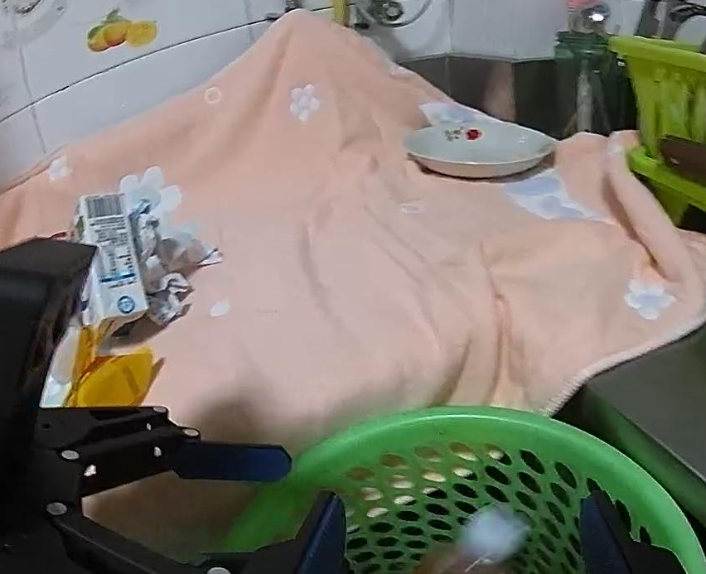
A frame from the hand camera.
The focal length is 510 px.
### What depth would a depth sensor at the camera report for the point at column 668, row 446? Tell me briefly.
Estimated at 223 millimetres.

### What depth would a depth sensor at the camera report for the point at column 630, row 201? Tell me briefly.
Estimated at 389 millimetres.

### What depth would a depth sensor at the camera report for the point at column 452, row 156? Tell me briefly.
Estimated at 620 millimetres.

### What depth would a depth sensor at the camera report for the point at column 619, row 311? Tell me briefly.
Estimated at 312 millimetres.

